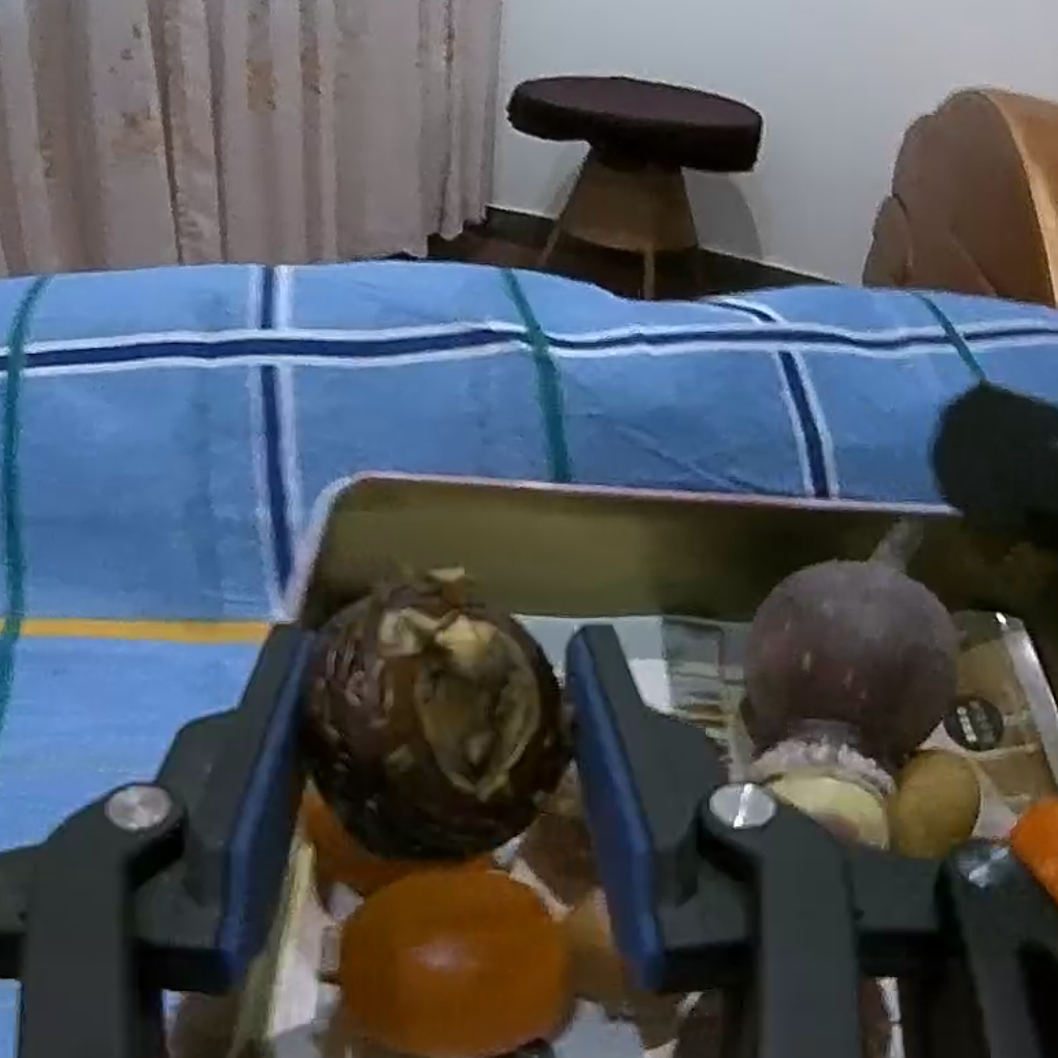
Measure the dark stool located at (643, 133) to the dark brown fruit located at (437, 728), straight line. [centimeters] About 181.7 centimeters, straight-line.
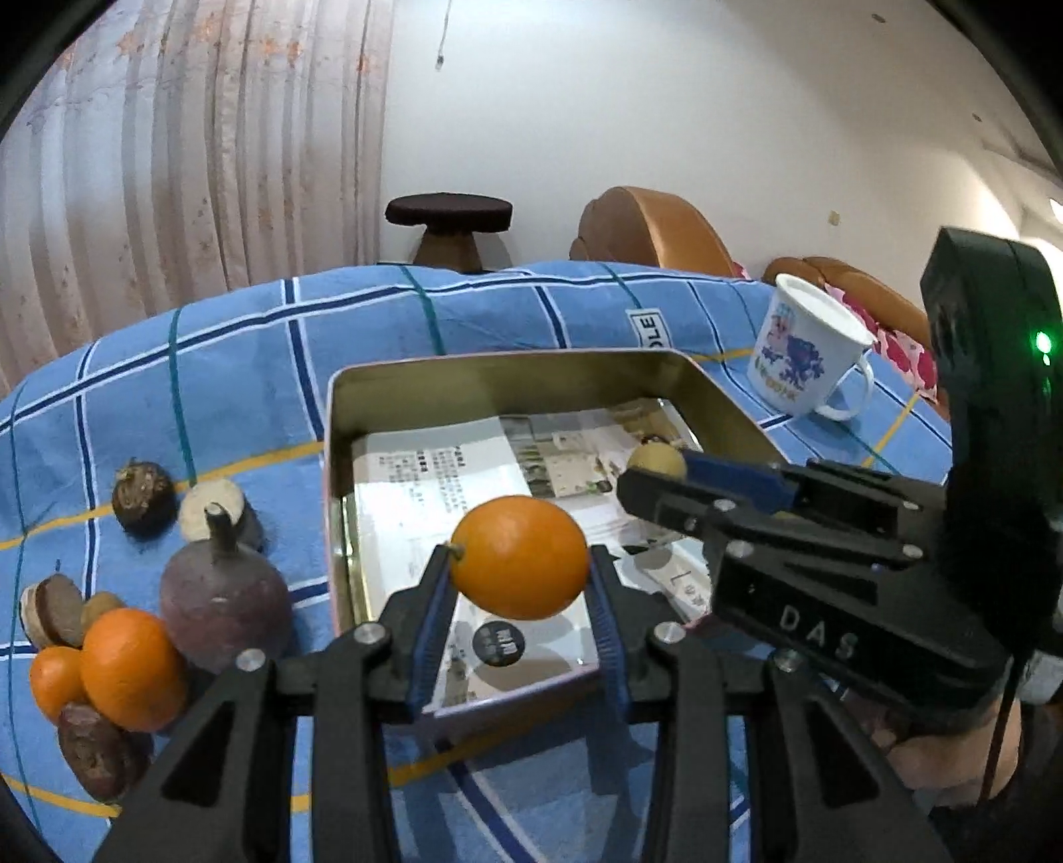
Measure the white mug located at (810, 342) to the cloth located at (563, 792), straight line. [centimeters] About 32.0 centimeters, straight-line.
